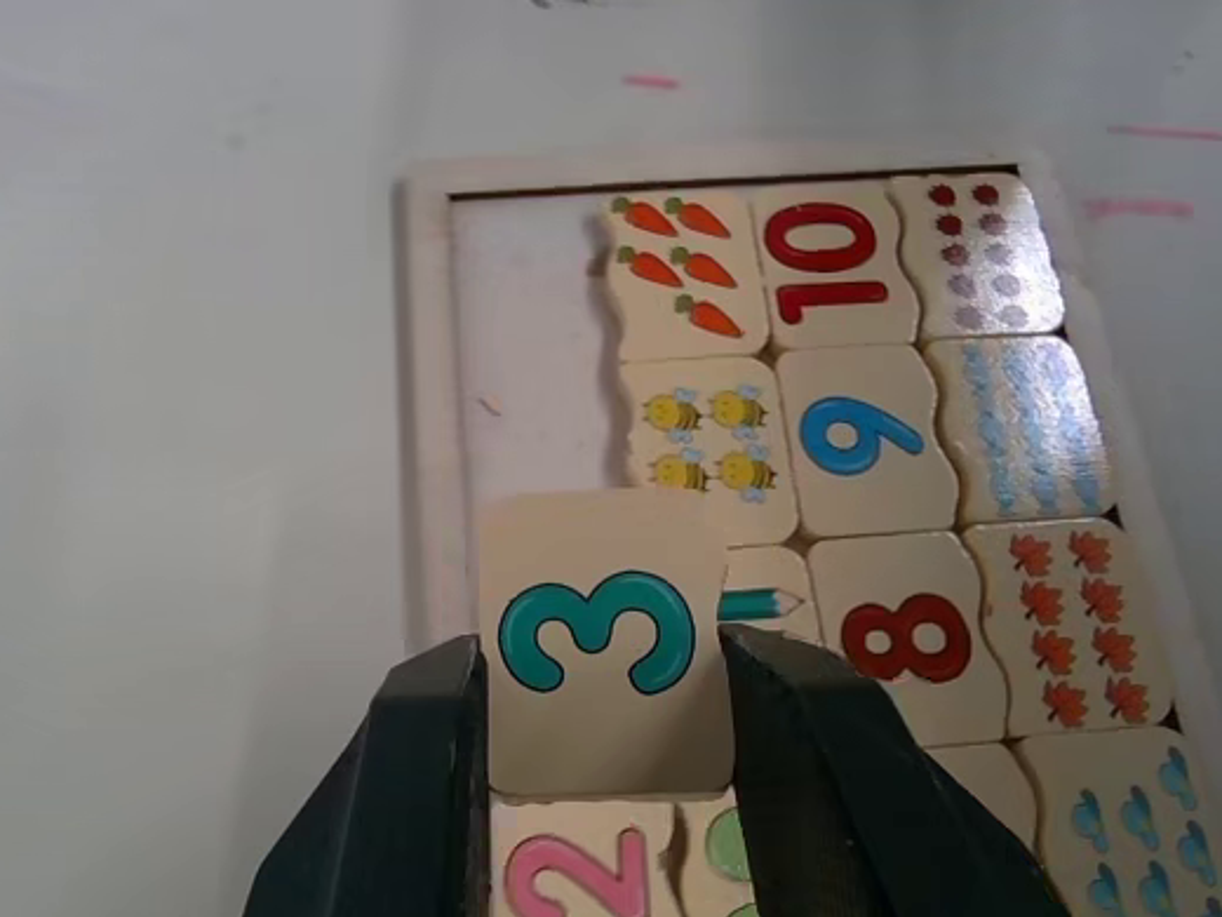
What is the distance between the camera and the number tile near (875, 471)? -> I'd say 16.0cm.
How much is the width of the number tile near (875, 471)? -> Something like 2.6cm.
